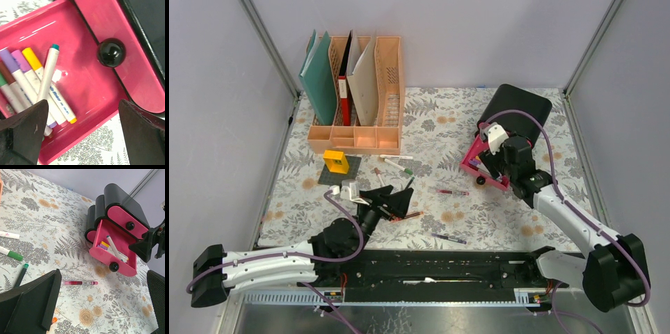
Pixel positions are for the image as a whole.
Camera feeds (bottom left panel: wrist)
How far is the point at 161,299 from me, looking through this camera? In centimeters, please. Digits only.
10.0

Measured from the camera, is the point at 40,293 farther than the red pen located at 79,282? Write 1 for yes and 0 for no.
0

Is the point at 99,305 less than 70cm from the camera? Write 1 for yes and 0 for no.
1

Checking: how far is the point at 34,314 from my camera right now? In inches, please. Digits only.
3.9

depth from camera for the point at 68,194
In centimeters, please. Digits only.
71.3

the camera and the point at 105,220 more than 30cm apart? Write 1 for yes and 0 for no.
1

